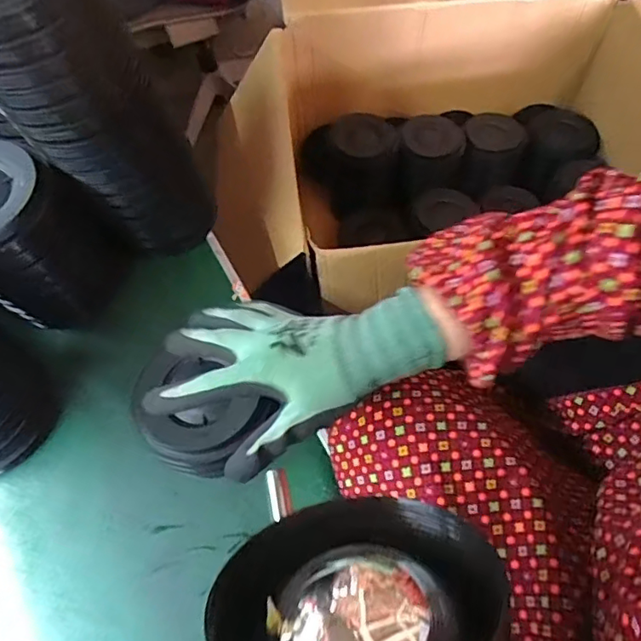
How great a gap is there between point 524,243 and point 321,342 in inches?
6.04

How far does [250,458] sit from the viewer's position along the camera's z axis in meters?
0.372

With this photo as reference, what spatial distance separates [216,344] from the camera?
41.6 centimetres

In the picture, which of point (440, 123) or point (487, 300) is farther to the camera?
point (440, 123)

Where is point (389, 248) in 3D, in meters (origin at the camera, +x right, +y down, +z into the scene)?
(0.087, -0.090, 0.645)

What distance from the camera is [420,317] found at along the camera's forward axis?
0.358 m

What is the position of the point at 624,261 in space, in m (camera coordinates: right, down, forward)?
(0.177, -0.035, 0.295)

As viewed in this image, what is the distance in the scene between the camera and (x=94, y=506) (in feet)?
1.693

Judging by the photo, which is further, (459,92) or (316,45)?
(459,92)

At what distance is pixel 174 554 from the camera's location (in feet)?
1.614

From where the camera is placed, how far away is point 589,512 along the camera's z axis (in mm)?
405

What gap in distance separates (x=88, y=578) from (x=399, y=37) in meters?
0.908

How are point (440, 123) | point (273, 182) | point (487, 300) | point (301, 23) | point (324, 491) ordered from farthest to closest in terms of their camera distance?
1. point (440, 123)
2. point (301, 23)
3. point (273, 182)
4. point (324, 491)
5. point (487, 300)

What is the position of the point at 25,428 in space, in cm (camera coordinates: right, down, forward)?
(-27.6, 10.0, 53.1)

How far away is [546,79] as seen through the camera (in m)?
0.990

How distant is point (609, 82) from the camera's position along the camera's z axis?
0.973m

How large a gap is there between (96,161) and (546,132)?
2.618 ft

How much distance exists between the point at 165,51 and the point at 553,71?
1.073 metres

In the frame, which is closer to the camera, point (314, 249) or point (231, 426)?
point (231, 426)

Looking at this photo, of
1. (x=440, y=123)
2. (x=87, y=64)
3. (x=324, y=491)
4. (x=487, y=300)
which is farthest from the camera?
(x=440, y=123)

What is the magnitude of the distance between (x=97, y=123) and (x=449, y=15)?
0.677m

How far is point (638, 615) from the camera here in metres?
0.254

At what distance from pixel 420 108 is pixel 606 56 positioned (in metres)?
0.355
